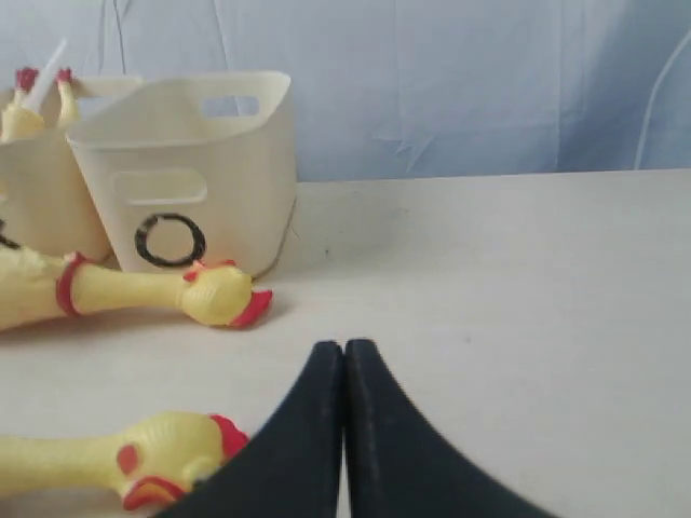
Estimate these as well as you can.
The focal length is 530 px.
| the smaller chicken at pixel (154, 461) left/right of gripper | left |
| end effector approach distance the smaller chicken at pixel (154, 461) | 142mm |
| gripper line to the smaller chicken at pixel (154, 461), vertical (wrist cam) | down 155mm |
